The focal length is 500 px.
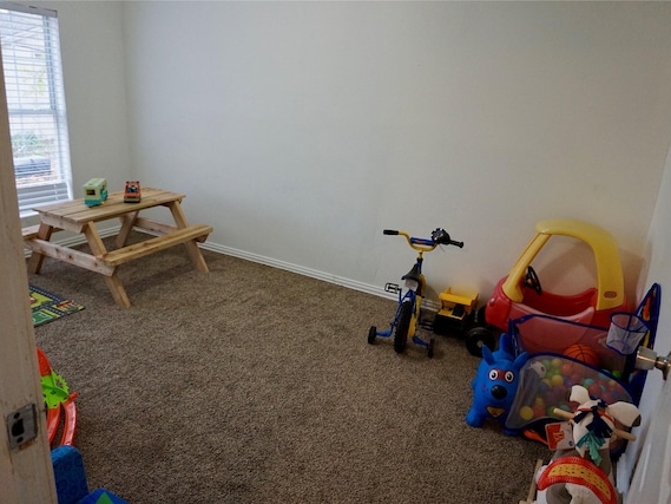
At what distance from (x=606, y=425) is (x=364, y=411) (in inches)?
37.9

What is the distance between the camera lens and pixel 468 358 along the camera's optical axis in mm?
2620

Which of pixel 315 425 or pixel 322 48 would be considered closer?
pixel 315 425

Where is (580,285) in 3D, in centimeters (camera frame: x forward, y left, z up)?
(273, -136, -18)

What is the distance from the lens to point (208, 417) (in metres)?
2.05

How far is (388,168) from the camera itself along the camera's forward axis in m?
3.12

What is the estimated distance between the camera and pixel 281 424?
2.03 meters

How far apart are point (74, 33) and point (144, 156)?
3.21 feet

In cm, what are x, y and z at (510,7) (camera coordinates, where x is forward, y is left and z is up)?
(260, -92, 129)

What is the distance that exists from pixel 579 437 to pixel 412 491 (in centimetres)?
59

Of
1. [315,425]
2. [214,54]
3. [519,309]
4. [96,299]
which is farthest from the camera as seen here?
[214,54]

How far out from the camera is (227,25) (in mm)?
3430

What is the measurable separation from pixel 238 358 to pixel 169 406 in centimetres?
46

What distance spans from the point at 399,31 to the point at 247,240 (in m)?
1.84

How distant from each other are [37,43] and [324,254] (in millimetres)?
2387

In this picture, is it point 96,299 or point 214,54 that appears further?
point 214,54

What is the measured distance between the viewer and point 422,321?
9.71ft

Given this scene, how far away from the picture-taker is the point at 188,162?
3.91 meters

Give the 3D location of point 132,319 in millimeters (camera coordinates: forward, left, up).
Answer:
(2799, 1127, -374)

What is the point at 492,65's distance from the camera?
2702 millimetres

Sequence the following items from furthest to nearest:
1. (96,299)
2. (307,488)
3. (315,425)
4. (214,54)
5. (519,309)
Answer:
1. (214,54)
2. (96,299)
3. (519,309)
4. (315,425)
5. (307,488)

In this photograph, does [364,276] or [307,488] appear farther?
[364,276]

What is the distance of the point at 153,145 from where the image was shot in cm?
403
